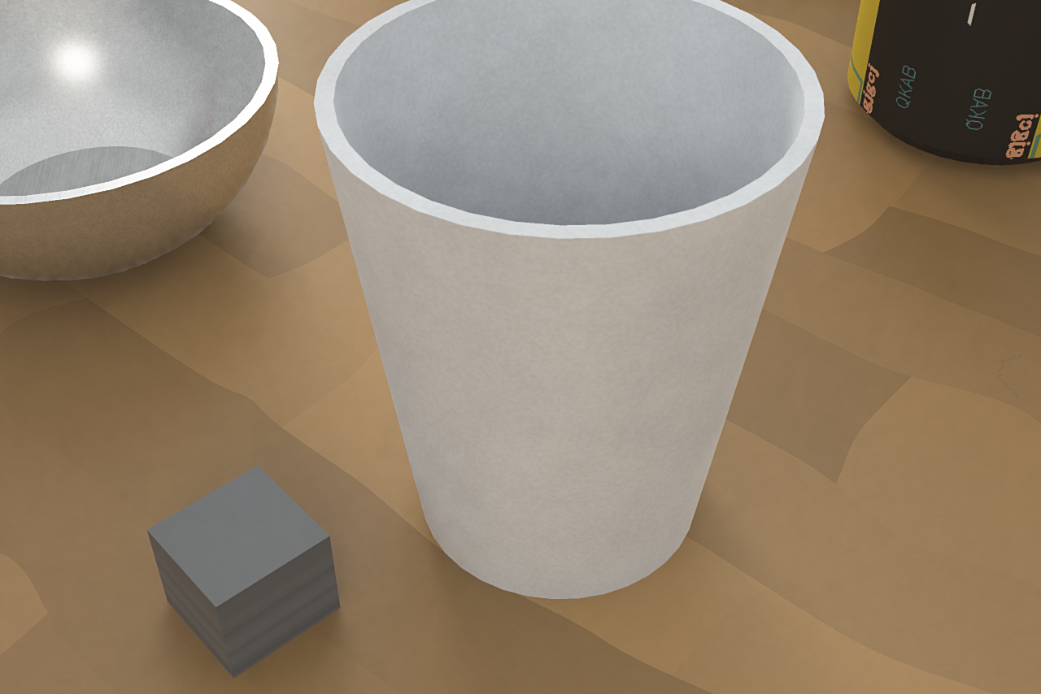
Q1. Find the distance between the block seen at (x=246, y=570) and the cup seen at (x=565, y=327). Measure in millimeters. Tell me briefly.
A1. Around 77 mm.

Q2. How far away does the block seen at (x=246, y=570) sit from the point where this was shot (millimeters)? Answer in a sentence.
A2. It's roughly 229 mm from the lens.

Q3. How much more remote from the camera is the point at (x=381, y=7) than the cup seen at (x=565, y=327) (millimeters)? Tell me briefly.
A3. Around 235 mm deeper.

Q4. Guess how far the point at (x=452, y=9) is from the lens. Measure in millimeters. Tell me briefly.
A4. Approximately 233 mm.

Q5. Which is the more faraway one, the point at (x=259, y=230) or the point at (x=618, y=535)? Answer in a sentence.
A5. The point at (x=259, y=230) is the more distant one.

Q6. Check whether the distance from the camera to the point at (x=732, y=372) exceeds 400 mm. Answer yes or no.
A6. No.

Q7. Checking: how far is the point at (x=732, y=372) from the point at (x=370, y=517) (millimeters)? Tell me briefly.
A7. ~84 mm

